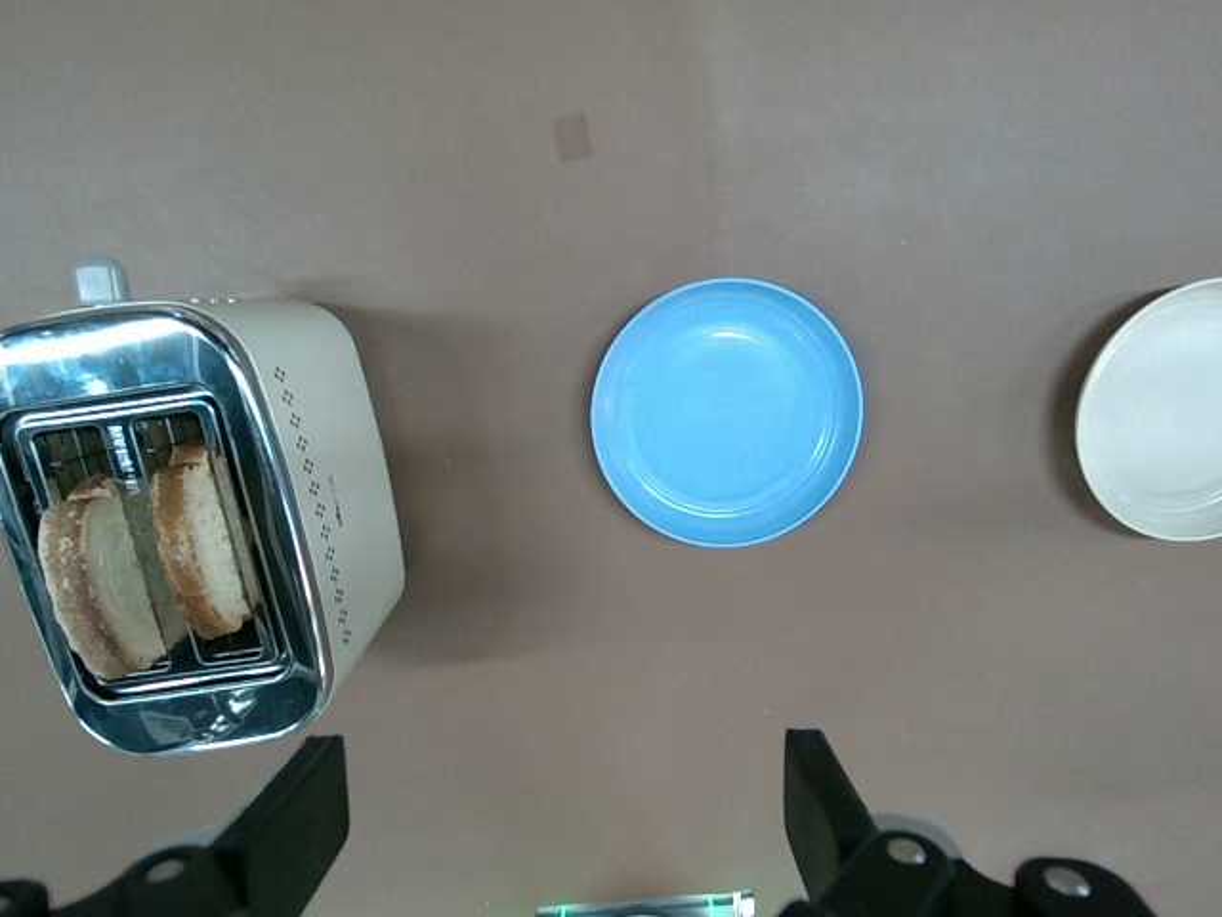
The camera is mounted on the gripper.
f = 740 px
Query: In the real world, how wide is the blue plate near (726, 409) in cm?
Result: That'd be about 20.0cm.
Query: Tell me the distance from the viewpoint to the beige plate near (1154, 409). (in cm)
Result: That's 55.0cm.
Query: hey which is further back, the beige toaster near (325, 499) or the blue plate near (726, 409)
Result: That would be the blue plate.
